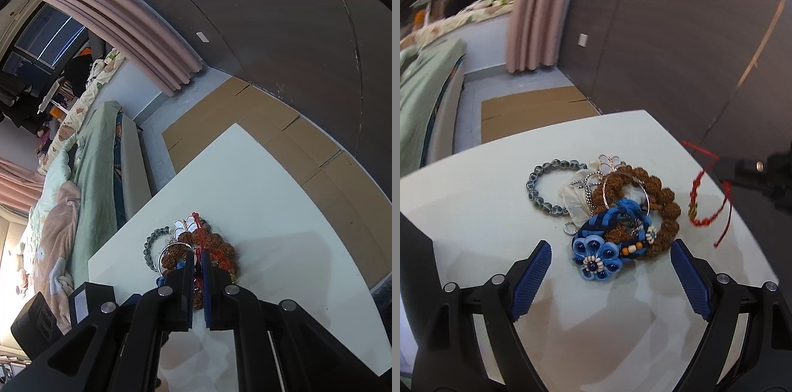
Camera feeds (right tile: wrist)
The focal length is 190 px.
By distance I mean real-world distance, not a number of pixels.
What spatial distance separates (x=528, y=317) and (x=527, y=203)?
0.332 feet

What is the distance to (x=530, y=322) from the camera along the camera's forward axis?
0.111 m

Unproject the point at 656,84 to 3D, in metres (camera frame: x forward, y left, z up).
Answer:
(0.626, -0.236, 0.453)

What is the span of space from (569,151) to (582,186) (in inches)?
2.21

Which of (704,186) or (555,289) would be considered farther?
(704,186)

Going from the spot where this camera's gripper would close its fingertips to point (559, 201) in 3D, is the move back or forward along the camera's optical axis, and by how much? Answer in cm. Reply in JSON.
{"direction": "forward", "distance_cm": 4.3}

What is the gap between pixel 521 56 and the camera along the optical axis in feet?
3.399

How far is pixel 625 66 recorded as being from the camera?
0.724 m

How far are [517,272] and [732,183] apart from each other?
0.151 metres

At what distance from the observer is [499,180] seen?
17.0 cm

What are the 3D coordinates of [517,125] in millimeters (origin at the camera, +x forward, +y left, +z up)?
(866, 415, 367)

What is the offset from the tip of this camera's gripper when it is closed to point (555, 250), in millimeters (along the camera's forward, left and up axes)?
(17, 43, -12)

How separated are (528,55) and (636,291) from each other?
160.7 centimetres

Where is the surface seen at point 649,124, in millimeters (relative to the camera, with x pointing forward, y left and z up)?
(270, -84, 114)

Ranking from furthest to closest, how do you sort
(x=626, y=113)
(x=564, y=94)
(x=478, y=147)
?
(x=564, y=94) > (x=626, y=113) > (x=478, y=147)

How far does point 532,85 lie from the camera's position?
44.57 inches

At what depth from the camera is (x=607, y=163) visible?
19.3 centimetres

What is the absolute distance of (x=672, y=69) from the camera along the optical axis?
1.741ft

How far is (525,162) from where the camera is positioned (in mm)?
188

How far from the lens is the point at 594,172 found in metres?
0.182

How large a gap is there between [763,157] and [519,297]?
62.1 cm

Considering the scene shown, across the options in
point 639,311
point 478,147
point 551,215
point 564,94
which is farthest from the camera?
point 564,94

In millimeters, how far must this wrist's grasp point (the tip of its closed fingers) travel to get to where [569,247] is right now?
40

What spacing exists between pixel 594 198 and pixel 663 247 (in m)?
0.073

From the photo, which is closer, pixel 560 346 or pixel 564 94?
pixel 560 346

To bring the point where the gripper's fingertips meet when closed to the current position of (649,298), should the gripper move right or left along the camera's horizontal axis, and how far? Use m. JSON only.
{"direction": "right", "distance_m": 0.035}

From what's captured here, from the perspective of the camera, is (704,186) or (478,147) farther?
(704,186)
